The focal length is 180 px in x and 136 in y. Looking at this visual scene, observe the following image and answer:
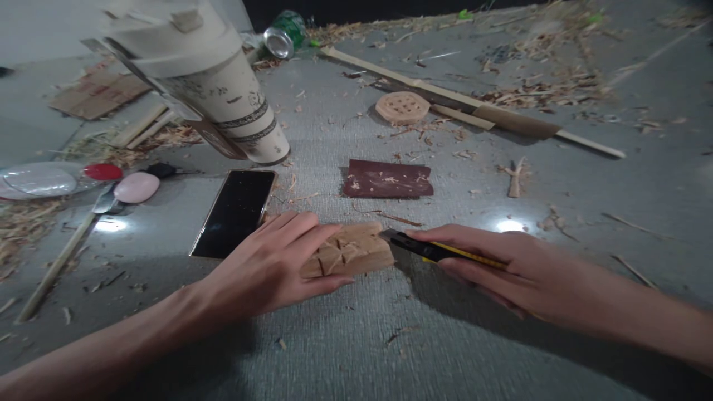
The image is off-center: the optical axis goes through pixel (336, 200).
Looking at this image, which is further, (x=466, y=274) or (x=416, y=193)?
(x=416, y=193)

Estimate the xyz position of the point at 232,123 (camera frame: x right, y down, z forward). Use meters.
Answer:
(-0.105, -0.103, 0.177)

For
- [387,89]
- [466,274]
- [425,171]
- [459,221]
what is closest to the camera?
[466,274]

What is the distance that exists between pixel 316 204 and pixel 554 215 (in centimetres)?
29.5

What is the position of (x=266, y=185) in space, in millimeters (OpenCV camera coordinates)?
(-98, -28, 248)

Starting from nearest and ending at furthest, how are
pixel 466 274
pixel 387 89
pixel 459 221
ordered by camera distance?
pixel 466 274, pixel 459 221, pixel 387 89

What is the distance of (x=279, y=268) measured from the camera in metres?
0.145

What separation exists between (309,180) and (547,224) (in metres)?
0.305

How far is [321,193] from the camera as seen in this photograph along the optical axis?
24.8 centimetres

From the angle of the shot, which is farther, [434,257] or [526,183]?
[526,183]

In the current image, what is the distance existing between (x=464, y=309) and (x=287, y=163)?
1.041 ft

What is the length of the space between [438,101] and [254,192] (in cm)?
35.6

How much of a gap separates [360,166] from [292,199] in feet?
0.372

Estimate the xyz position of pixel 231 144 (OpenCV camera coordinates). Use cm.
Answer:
(-12.2, -8.6, 20.4)

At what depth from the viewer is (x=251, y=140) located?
208mm

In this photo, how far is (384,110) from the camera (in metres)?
0.288

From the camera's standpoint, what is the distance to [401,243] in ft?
0.624

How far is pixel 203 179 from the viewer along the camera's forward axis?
27.5cm

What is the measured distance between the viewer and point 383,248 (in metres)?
0.194

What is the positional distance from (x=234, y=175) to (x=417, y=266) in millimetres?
290

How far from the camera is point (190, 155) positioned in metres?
0.299

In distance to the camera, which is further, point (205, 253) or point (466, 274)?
point (205, 253)

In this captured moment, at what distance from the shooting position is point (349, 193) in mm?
237
